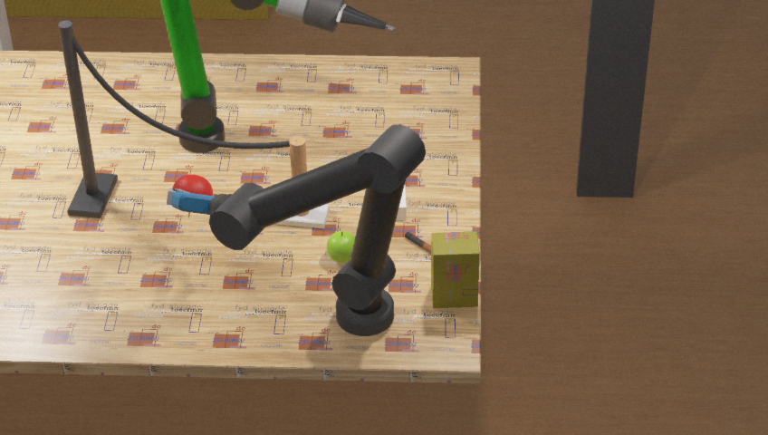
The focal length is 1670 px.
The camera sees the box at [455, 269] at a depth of 2.94 m.
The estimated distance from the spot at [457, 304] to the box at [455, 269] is 0.09 m.
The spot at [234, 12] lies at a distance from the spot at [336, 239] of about 2.36 m.
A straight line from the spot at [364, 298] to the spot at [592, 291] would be 1.56 m long.
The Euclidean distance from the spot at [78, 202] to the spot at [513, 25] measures 2.35 m.
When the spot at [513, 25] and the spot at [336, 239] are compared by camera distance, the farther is the spot at [513, 25].
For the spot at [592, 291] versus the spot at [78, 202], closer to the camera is the spot at [78, 202].
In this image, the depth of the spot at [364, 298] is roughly 2.89 m.
